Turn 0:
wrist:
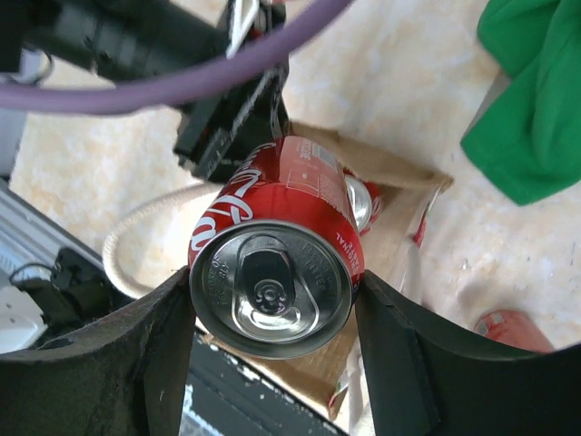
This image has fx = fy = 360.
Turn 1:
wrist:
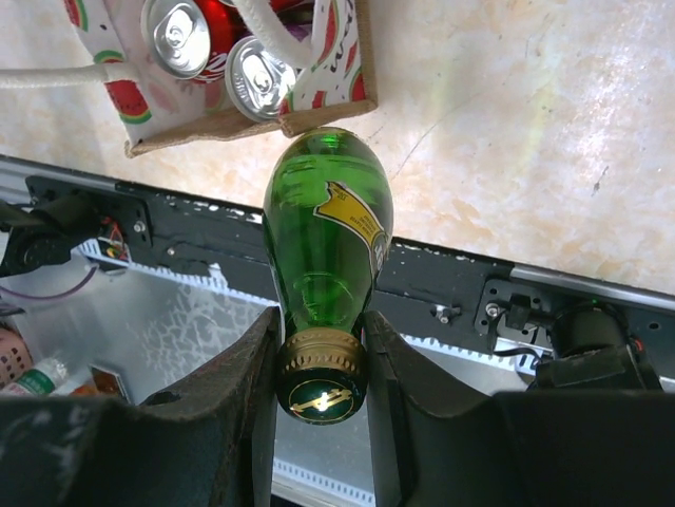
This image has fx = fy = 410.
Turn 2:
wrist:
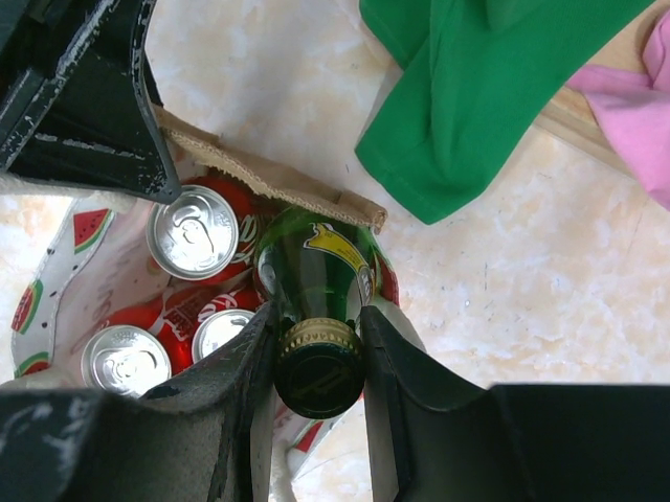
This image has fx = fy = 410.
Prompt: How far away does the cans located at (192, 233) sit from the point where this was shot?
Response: 23.2 centimetres.

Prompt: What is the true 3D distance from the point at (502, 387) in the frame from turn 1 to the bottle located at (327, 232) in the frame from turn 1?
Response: 40.5 centimetres.

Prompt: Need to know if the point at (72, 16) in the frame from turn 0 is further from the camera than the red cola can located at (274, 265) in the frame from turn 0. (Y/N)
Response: Y.

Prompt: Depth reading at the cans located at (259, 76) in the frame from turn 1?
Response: 26.9 centimetres.

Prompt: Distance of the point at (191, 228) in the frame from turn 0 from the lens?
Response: 49.0 centimetres.

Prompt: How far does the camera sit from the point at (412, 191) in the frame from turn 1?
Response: 39.4 centimetres.

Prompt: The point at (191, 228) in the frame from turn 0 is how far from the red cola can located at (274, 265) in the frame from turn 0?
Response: 39.9 centimetres.

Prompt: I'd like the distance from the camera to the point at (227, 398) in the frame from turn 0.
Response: 50.6 centimetres.

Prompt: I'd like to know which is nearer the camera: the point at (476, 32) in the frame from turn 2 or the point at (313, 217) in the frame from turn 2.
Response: The point at (313, 217) in the frame from turn 2.

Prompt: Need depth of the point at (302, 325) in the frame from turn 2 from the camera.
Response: 12.1 centimetres.

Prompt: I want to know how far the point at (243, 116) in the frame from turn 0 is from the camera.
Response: 20.7 centimetres.

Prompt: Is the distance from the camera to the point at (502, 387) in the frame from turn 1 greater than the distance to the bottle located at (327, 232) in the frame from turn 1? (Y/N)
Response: Y.

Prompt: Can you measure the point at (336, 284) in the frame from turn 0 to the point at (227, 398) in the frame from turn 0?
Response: 46.6 centimetres.

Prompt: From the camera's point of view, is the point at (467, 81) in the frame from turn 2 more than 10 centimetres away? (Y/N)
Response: Y.

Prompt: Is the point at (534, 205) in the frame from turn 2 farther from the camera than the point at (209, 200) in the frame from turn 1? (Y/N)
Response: N.

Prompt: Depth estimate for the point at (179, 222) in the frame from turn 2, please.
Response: 23.2 centimetres.

